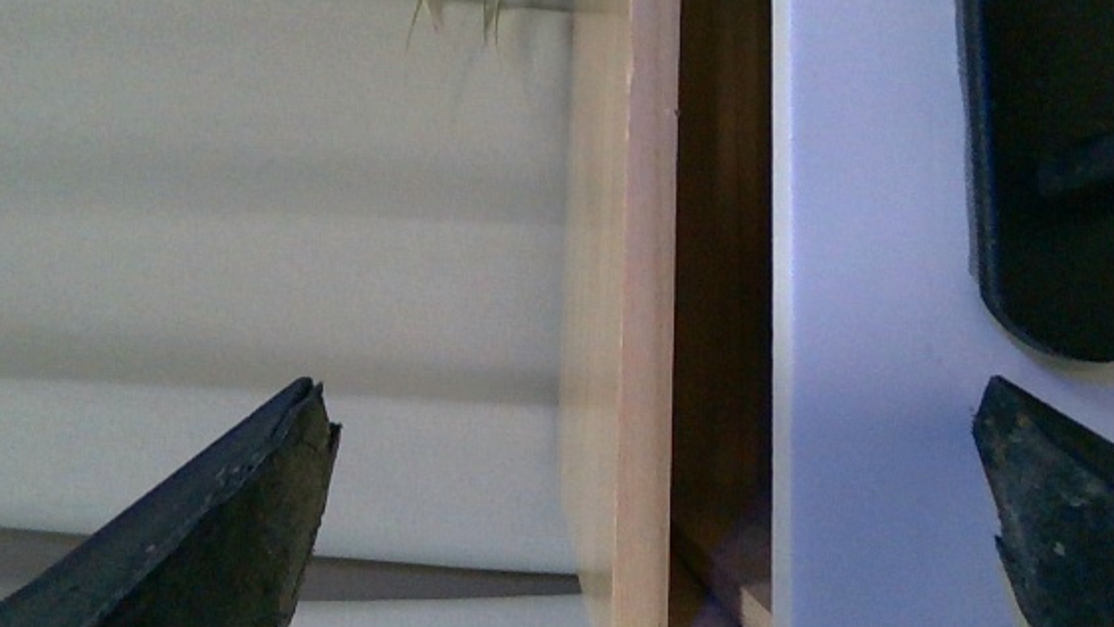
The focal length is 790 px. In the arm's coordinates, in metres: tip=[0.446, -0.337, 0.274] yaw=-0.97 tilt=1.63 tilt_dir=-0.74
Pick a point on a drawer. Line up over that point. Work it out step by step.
Drawer: pixel (865, 276)
Going straight down, the gripper lands at: (831, 403)
Offset right in the image ≈ 0.012 m
Offset up in the image ≈ -0.011 m (measured in the arm's xy plane; from this camera angle, the point appears above the landing spot)
Image right, in the arm's axes = (cos(yaw), sin(yaw)) = (cos(-0.97), sin(-0.97)) = (0.565, -0.825)
Image up, in the arm's axes = (-sin(yaw), cos(yaw)) = (0.825, 0.565)
Move = offset right × image right + offset up × image up = 0.012 × (0.565, -0.825) + (-0.011) × (0.825, 0.565) = (-0.002, -0.016) m
New position = tip + move = (0.446, -0.337) + (-0.002, -0.016) = (0.444, -0.353) m
Length of the move = √((-0.002)² + (-0.016)²) = 0.016 m
Lined up already (within 0.02 m)? 0.016 < 0.02, so yes
